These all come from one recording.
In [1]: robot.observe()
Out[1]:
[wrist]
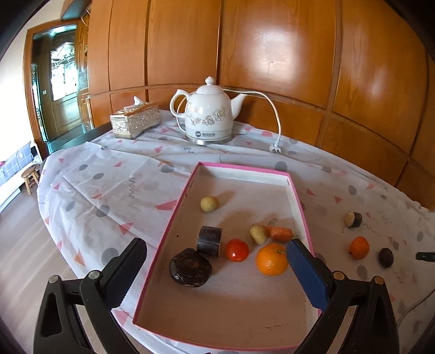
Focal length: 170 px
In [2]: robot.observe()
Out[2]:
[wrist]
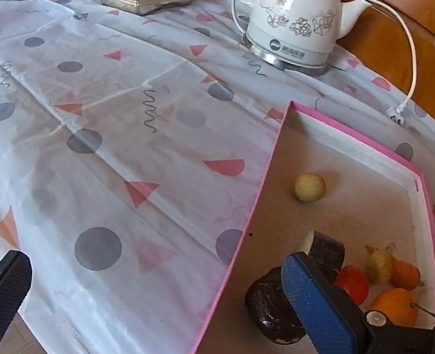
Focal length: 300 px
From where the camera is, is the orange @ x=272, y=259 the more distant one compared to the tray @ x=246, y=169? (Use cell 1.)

No

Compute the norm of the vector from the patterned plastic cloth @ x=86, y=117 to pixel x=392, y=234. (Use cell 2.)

Looks like 31.7 centimeters.

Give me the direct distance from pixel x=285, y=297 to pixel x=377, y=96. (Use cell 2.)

Estimated: 46.3 centimeters.

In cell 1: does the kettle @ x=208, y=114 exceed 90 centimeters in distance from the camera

No

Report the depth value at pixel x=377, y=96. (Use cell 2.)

48.2 centimeters or so.

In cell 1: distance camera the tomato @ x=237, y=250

About 18.9 centimeters.

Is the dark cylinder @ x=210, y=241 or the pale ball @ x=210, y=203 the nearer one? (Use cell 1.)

The dark cylinder is closest.

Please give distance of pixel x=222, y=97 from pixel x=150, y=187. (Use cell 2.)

About 15.7 centimeters apart.

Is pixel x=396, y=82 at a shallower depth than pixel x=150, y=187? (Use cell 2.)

No

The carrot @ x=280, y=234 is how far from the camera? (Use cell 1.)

21.5 centimeters.

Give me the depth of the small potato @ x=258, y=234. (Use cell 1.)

It's roughly 20.7 centimeters from the lens.

